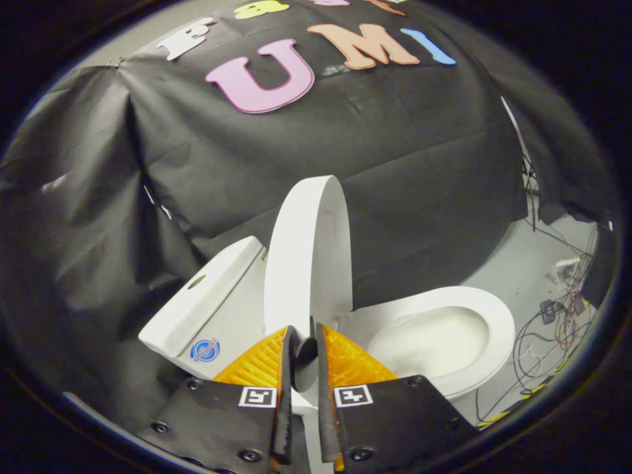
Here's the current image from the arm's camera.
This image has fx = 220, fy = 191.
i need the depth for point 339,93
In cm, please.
50.0 centimeters
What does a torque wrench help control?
How tightly a bolt is turned
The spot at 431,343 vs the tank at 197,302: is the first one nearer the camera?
no
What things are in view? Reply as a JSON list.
["toilet", "black sheet", "colorful letters", "cables", "gripper", "floor"]
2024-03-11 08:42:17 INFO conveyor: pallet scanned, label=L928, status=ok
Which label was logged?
L928
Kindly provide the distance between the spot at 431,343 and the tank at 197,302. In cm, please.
51.2 centimeters
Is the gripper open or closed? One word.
Closed
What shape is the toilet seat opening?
Oval
